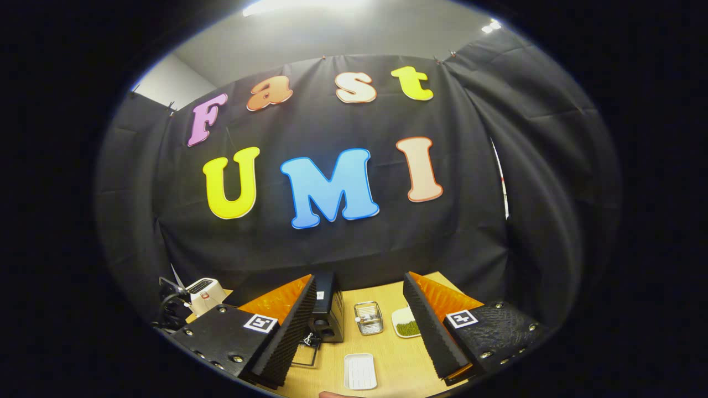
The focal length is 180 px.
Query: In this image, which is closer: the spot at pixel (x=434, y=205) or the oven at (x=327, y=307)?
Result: oven at (x=327, y=307)
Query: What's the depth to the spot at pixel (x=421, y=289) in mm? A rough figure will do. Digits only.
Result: 106
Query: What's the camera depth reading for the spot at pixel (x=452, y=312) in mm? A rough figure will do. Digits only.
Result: 70
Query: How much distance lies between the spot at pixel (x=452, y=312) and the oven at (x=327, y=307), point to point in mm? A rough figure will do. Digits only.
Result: 375
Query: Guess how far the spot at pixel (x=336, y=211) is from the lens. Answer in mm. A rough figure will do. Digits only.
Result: 653
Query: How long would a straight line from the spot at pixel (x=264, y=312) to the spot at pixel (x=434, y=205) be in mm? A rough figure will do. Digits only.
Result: 713
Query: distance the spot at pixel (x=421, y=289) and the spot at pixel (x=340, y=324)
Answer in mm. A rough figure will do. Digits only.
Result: 442
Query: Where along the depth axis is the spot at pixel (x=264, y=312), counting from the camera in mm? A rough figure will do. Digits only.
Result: 75
